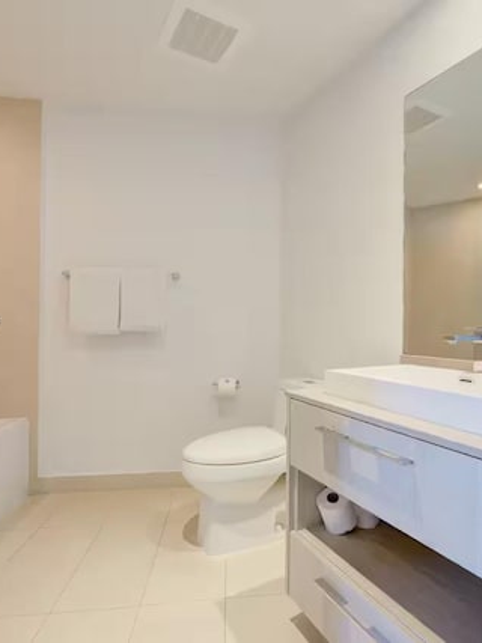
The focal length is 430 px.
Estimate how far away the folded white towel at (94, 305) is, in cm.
237.5
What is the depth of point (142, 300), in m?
2.438
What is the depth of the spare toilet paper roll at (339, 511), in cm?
133.2
